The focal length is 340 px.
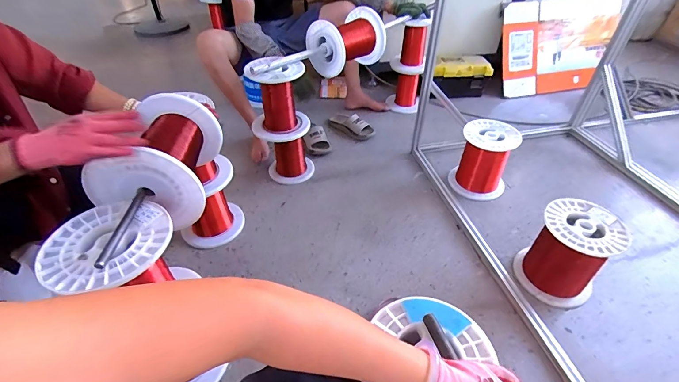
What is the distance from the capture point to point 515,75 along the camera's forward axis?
183.3cm

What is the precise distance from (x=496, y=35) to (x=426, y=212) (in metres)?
1.24

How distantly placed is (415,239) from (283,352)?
0.92 metres

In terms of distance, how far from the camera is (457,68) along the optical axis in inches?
69.98

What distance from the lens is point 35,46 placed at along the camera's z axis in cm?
74.1

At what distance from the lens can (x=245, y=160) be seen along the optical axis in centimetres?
144.4

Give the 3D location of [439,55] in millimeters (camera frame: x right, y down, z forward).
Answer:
(554, -751, 1873)

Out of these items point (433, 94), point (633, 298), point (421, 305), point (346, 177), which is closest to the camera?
point (421, 305)

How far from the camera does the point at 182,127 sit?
0.76 meters

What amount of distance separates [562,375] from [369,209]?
2.339ft

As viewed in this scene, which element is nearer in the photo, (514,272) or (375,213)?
(514,272)

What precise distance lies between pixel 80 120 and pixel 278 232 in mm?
719

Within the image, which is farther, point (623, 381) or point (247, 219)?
point (247, 219)

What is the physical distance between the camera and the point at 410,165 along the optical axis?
141.1cm

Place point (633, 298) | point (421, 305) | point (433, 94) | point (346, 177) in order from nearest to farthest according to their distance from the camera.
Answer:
1. point (421, 305)
2. point (633, 298)
3. point (346, 177)
4. point (433, 94)

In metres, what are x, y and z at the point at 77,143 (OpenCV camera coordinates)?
(-0.414, -0.076, 0.532)

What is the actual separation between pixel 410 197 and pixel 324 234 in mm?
367

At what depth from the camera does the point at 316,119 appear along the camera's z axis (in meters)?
1.73

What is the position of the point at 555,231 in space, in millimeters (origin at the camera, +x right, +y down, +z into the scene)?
(559, 105, 871)

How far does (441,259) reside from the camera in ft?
3.55

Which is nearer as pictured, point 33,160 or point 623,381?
point 33,160

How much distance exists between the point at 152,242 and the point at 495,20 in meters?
1.95

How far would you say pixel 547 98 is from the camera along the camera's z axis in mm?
1832
